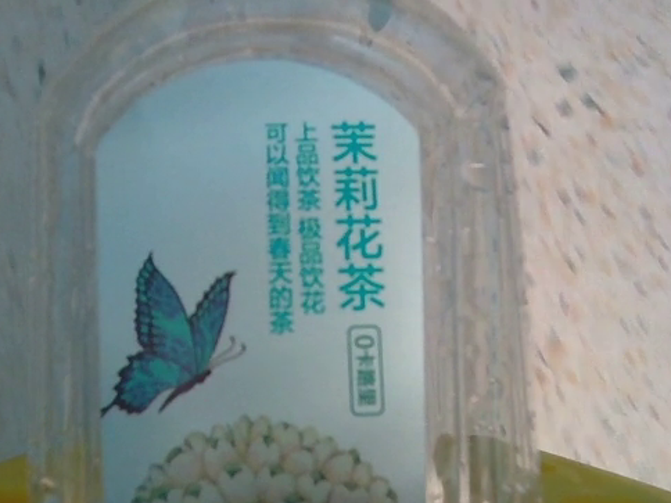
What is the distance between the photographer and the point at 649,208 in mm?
133

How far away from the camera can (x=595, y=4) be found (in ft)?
0.447

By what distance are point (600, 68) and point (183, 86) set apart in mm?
116

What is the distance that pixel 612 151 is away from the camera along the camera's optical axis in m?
0.133

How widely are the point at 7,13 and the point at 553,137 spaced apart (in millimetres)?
123

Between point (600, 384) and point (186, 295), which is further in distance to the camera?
point (600, 384)

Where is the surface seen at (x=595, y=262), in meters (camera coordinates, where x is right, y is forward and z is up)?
(0.060, 0.129, -0.003)

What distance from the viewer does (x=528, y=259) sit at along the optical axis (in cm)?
12.6

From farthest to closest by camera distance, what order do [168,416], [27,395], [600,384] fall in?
1. [600,384]
2. [27,395]
3. [168,416]

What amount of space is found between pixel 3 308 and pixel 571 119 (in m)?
0.132

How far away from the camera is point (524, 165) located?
0.128 metres

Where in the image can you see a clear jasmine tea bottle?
[277,280]

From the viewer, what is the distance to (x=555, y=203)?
0.129 metres

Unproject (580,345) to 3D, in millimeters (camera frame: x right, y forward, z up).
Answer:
(55, 126, -21)

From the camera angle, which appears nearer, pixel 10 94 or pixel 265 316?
pixel 265 316

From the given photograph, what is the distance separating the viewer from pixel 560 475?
0.075 metres

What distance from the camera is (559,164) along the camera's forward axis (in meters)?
0.130

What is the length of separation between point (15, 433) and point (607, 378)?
0.128 metres
